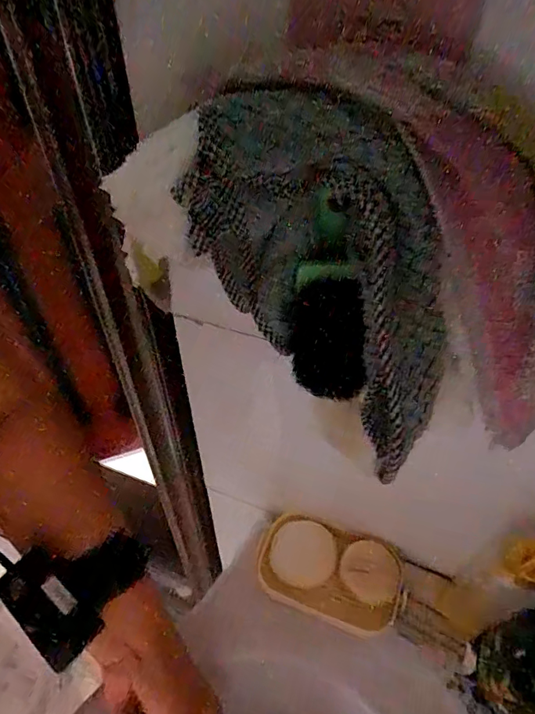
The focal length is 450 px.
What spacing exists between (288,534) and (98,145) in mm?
370

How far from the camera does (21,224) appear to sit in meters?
0.312

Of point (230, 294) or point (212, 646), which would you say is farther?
point (212, 646)

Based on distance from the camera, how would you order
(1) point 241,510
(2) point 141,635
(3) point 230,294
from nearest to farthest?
(3) point 230,294, (2) point 141,635, (1) point 241,510

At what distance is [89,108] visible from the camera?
24.6 centimetres

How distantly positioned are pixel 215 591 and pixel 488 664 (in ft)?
0.770

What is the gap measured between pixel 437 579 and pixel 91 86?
47.4cm

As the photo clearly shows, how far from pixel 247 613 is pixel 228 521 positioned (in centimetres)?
10.9

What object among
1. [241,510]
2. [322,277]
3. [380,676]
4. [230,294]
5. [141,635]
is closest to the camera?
[322,277]

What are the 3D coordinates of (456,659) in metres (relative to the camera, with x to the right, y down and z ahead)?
(0.162, 0.259, 0.384)

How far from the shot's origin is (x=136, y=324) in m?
0.362

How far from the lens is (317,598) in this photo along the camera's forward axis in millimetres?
411

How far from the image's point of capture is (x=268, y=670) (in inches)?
15.58

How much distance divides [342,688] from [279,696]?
5.5 cm

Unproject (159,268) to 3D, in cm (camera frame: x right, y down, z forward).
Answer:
(-5.9, -4.8, 24.4)

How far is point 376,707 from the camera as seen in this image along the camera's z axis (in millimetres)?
373

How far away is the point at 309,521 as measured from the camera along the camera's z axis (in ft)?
1.475

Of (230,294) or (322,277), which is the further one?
(230,294)

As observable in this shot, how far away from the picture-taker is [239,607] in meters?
0.416

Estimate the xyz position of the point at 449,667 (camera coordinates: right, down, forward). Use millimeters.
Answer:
(154, 263, 379)

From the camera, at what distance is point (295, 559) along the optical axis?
0.432m

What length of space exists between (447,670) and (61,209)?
470 mm
